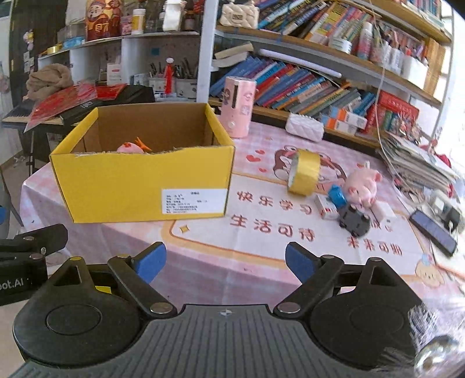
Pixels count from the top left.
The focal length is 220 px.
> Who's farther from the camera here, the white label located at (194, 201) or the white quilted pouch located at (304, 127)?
the white quilted pouch
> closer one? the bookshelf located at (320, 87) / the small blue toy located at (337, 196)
the small blue toy
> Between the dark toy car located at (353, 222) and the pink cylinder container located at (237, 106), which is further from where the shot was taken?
the pink cylinder container
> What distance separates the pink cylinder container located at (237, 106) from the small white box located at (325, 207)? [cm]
33 centimeters
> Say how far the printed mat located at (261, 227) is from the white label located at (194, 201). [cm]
11 centimeters
